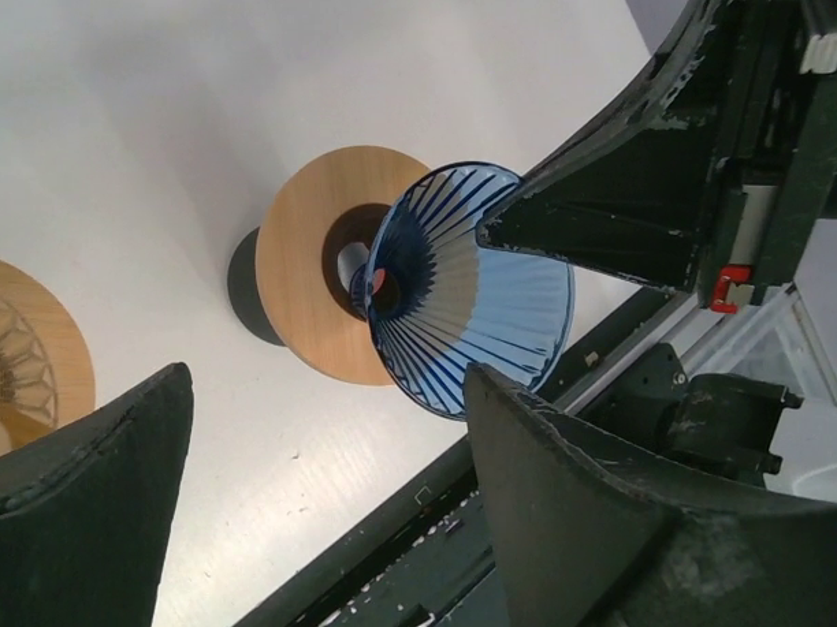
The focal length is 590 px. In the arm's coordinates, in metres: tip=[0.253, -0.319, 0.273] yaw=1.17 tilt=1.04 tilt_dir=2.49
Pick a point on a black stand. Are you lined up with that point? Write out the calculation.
Black stand: at (240, 272)
Where the gripper would land if lowered vertically: (177, 371)
Offset right in the picture ≈ 0.042 m
Offset up in the picture ≈ 0.069 m
Picture right, in the arm's axes = (cos(yaw), sin(yaw)) = (cos(1.17), sin(1.17)) = (0.390, 0.921)
Picture up, in the arm's axes = (-sin(yaw), cos(yaw)) = (-0.921, 0.390)
Move = offset right × picture right + offset up × picture up = 0.042 × (0.390, 0.921) + 0.069 × (-0.921, 0.390) = (-0.047, 0.066) m
New position = tip + move = (0.253, -0.319) + (-0.047, 0.066) = (0.206, -0.253) m
Length of the move = √((-0.047)² + 0.066²) = 0.081 m
Lined up (within 0.02 m)? 0.081 ≥ 0.02, so no
